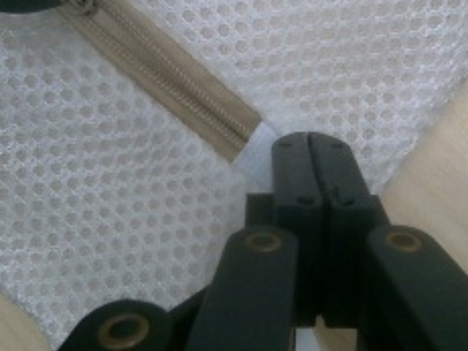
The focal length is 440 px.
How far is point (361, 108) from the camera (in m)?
0.105
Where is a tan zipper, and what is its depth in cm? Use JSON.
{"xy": [120, 31], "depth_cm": 10.9}
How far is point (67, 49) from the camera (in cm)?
10.8
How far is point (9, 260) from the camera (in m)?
0.105
